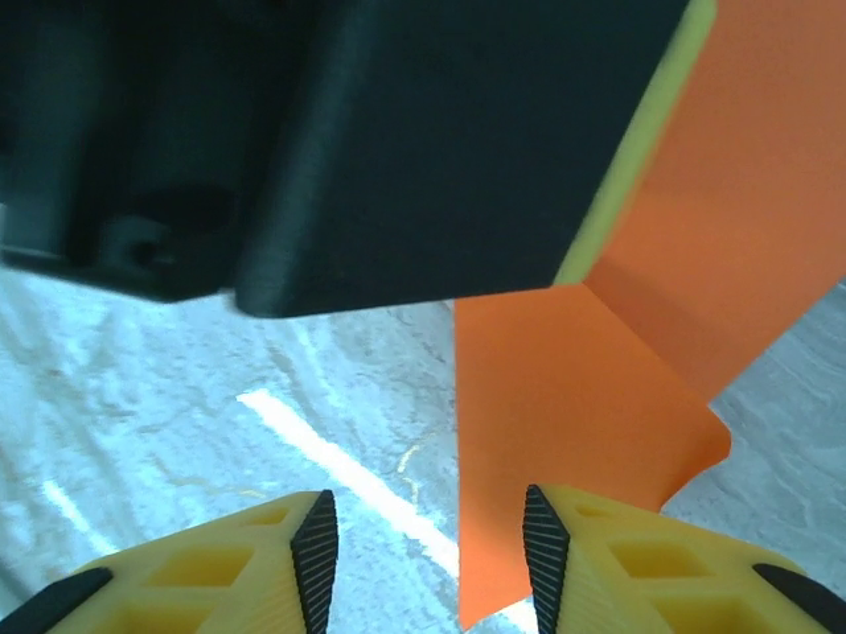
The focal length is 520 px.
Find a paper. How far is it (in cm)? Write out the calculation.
Pixel: (569, 398)
Endpoints: (459, 458), (728, 454)
Size in pixels = sqrt((728 - 459)^2 + (458 - 454)^2) = 269 px
True size ≈ 7.2 cm
Distance from the camera = focal length * true size / size in pixels = 520 * 7.2 / 269 = 13.9 cm
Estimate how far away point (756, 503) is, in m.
0.134
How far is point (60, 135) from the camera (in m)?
0.041
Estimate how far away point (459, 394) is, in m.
0.155
